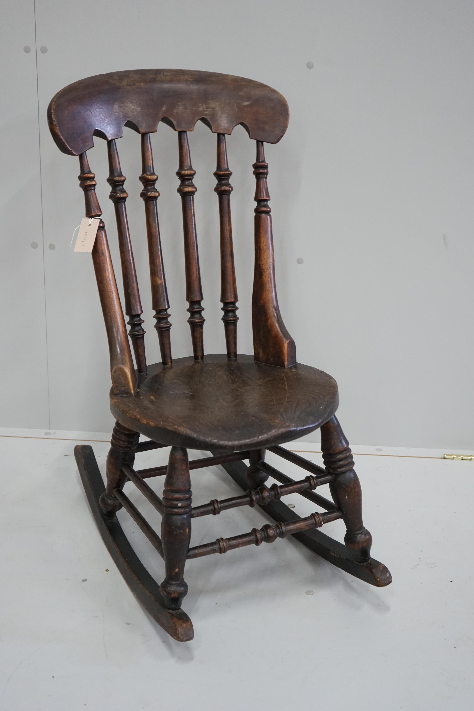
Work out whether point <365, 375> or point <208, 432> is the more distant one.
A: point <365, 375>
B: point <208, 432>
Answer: A: point <365, 375>
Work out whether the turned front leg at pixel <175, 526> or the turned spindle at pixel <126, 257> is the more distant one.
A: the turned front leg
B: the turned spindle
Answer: B: the turned spindle
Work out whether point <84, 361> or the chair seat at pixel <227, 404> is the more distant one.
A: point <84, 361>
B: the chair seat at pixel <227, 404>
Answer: A: point <84, 361>
